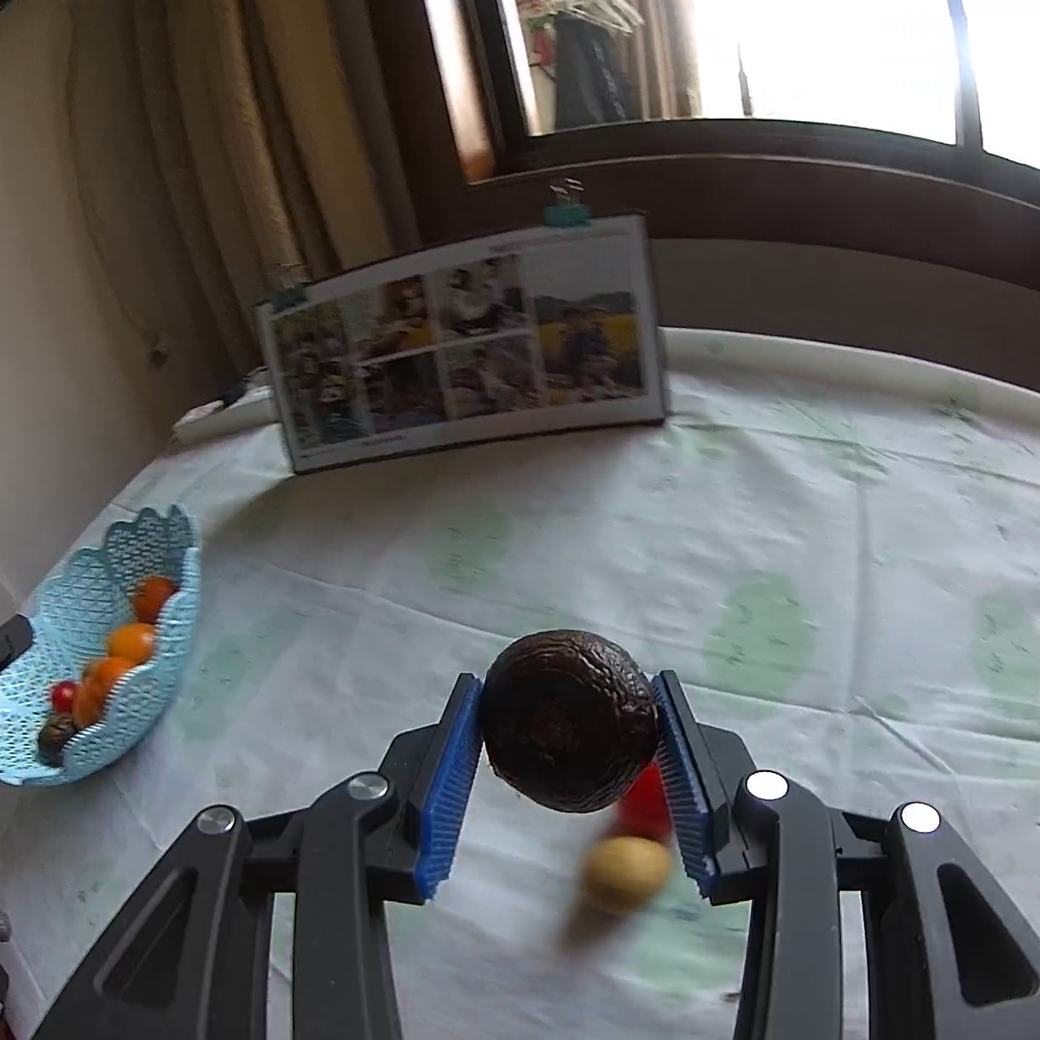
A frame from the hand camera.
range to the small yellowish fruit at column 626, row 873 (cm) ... 13.0
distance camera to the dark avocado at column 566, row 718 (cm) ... 10.1
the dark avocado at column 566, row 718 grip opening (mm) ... 39
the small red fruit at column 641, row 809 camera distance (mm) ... 147
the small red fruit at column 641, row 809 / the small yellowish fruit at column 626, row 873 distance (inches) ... 0.9
